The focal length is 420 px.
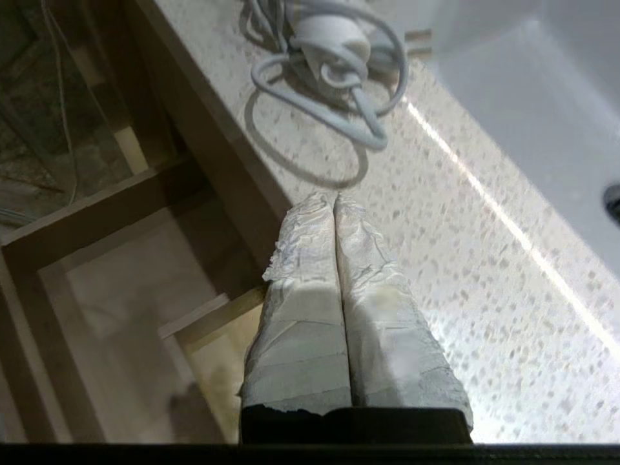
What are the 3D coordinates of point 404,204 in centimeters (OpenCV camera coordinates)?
(5.1, -1.5, 23.0)

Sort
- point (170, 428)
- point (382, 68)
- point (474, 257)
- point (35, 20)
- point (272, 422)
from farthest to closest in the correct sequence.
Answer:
point (35, 20), point (170, 428), point (382, 68), point (474, 257), point (272, 422)

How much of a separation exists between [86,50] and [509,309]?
0.67m

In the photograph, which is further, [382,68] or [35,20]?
[35,20]

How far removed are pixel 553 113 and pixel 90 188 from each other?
1.08 meters

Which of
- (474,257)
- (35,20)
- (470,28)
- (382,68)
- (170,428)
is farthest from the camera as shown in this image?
(35,20)

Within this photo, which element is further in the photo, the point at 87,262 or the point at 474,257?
the point at 87,262

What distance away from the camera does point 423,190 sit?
0.23 m

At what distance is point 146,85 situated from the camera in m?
0.68

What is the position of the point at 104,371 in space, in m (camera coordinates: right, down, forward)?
(-0.363, 0.246, 0.723)

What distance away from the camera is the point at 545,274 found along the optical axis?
0.22 m

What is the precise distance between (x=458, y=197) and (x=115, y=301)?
2.341 ft

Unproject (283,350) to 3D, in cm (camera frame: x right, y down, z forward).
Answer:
(-0.5, 2.1, 7.6)

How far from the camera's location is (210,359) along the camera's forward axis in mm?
766

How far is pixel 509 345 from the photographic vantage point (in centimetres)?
20.4

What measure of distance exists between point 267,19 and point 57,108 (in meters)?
1.22

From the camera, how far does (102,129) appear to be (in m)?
1.19

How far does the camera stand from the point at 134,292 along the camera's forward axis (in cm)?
78.1

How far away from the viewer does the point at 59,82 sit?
1234 millimetres

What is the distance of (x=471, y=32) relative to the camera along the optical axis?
0.45 meters

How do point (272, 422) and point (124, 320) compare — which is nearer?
point (272, 422)

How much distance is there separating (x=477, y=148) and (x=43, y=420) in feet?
2.10

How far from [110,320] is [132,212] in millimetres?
204
